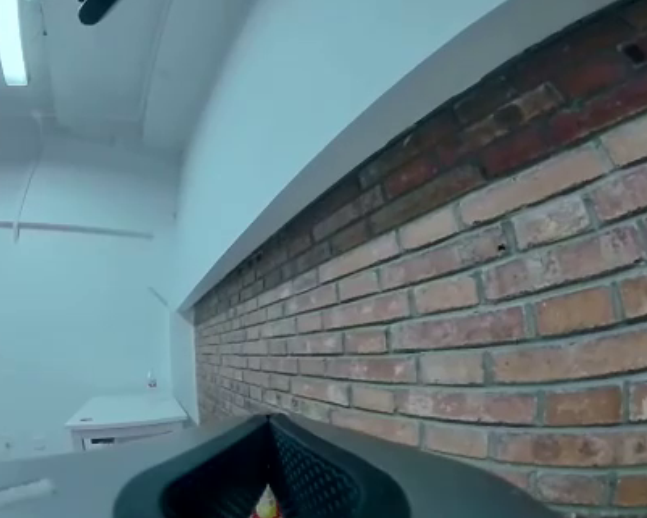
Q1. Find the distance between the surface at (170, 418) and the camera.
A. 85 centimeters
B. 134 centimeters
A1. A

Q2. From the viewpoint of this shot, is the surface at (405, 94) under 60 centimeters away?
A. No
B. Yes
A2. B

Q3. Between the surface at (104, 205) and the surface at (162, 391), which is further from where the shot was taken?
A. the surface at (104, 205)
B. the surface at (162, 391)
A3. A

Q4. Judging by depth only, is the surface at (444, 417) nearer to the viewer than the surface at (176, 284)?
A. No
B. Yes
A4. B

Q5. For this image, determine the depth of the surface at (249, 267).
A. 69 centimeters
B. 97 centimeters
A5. B

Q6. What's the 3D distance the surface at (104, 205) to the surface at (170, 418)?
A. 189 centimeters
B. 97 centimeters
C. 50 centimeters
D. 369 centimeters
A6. A

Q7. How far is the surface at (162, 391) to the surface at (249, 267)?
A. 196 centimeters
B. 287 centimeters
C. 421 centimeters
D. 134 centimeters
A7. D

